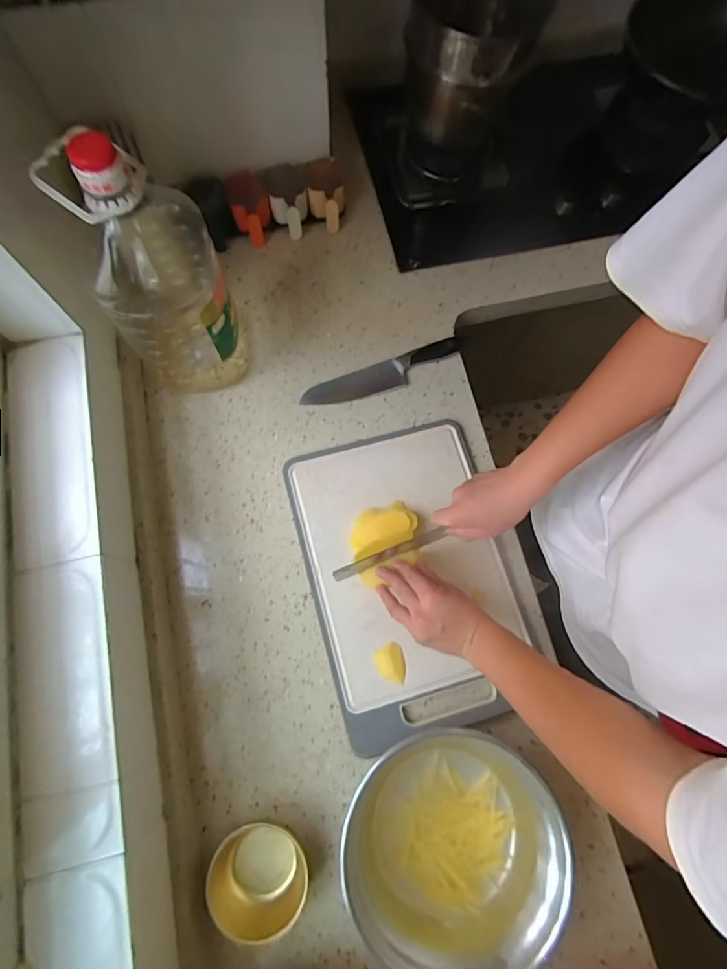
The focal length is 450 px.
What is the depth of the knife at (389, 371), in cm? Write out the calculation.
Edge pixels: (302, 406), (459, 349)
Actual size parallel to the image plane ≈ 27.4 cm
Size in pixels = √((459 - 302)² + (406 - 349)²) = 167 px
Distance from the camera = focal length · actual size / size in pixels = 450 · 27.4 / 167 = 73.8 cm
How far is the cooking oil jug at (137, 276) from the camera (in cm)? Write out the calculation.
Edge pixels: (77, 126), (222, 389)
Actual size parallel to the image plane ≈ 39.1 cm
Size in pixels = √((222 - 77)² + (389 - 126)²) = 300 px
Distance from the camera = focal length · actual size / size in pixels = 450 · 39.1 / 300 = 58.6 cm
